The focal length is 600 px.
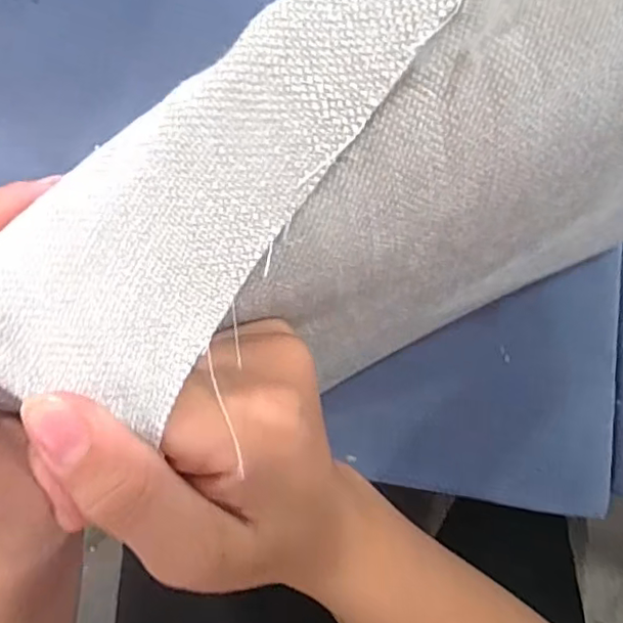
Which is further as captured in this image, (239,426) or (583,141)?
(583,141)

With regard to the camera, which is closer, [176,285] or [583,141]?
[176,285]

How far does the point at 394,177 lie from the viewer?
0.570 ft

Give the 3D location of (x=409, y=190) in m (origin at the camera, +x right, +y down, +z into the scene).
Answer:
(0.030, -0.037, 0.178)

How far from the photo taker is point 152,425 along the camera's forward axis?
0.164 meters

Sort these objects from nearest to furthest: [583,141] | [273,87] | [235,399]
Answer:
[273,87], [235,399], [583,141]

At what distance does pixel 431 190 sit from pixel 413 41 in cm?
5.3

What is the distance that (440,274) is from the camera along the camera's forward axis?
0.853 feet

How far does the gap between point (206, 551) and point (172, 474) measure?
0.027m

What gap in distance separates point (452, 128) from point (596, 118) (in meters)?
0.055

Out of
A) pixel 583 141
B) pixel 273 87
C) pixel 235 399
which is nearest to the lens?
pixel 273 87

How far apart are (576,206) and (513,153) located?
0.288 feet

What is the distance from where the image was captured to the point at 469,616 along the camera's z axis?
0.285 m

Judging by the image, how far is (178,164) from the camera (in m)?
0.149

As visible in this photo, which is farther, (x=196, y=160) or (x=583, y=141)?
(x=583, y=141)

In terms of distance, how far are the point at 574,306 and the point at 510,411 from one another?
117mm

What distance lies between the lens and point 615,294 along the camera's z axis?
547mm

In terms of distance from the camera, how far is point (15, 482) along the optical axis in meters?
0.181

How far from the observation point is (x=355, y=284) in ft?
0.706

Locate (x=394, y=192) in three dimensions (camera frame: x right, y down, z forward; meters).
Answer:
(0.025, -0.036, 0.177)

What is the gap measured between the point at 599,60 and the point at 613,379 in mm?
421

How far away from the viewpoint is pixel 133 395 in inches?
6.40

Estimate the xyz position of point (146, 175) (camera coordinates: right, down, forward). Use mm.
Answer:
(-42, -35, 151)
